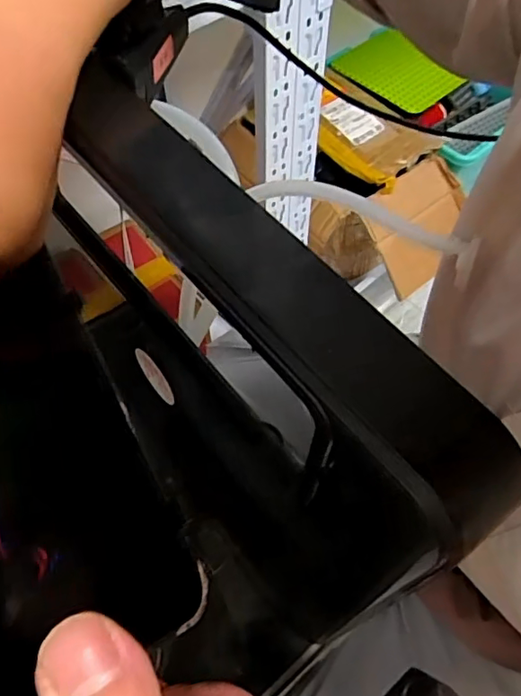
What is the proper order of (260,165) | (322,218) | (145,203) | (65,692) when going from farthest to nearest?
(322,218), (260,165), (145,203), (65,692)

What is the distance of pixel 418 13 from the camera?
0.946ft

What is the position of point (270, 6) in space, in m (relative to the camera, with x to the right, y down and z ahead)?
(0.004, -0.147, 0.235)

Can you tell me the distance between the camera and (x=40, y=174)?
0.184 meters

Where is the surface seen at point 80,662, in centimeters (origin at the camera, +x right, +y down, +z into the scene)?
(-4.1, 7.1, 12.2)

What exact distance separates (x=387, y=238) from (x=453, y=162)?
0.766ft

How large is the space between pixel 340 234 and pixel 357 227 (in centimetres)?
3.9

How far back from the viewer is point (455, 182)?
1.099 metres

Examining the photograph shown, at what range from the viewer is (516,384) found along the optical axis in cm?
27.1

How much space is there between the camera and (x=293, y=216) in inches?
34.63

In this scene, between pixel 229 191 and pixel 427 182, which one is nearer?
pixel 229 191

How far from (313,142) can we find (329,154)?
0.934 ft

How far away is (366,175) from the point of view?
1042 millimetres

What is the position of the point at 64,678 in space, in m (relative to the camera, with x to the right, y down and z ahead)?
(-0.044, 0.073, 0.121)

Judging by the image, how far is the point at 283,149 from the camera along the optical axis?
0.727 m

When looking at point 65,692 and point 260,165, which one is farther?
point 260,165

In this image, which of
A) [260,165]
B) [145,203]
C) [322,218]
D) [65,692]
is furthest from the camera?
[322,218]

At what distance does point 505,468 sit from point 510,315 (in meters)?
0.158

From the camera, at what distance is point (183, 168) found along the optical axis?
18.0cm

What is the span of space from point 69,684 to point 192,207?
132 millimetres

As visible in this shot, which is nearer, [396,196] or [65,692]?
[65,692]

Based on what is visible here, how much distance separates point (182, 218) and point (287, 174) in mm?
636

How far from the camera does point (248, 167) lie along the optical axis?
1176 mm
